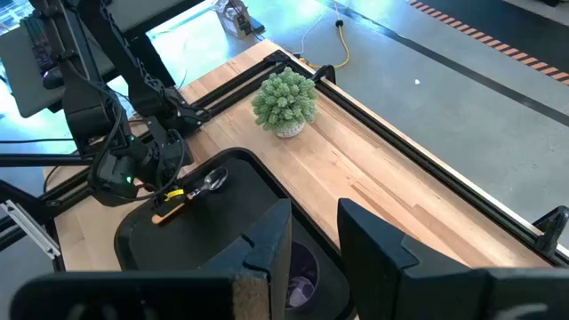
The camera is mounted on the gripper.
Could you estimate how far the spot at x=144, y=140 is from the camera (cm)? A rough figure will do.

Approximately 76 centimeters.

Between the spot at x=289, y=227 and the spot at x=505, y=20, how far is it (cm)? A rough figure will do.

Approximately 271 centimeters.

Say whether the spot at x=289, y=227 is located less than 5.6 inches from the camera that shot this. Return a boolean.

True

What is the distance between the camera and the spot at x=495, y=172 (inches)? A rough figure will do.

Approximately 57 inches.

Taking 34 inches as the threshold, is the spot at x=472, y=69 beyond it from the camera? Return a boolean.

True

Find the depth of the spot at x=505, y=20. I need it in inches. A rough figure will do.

Approximately 81 inches.

